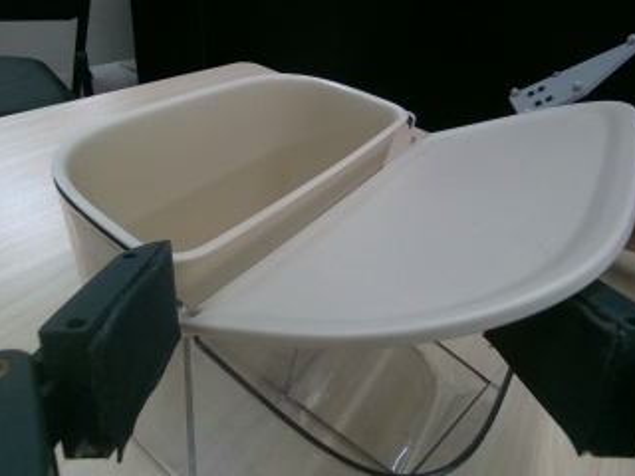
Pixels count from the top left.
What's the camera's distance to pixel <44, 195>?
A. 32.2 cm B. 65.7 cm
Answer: A. 32.2 cm
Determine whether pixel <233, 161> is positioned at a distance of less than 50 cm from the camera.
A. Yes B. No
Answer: A. Yes
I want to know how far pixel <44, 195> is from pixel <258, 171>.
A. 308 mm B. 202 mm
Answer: B. 202 mm
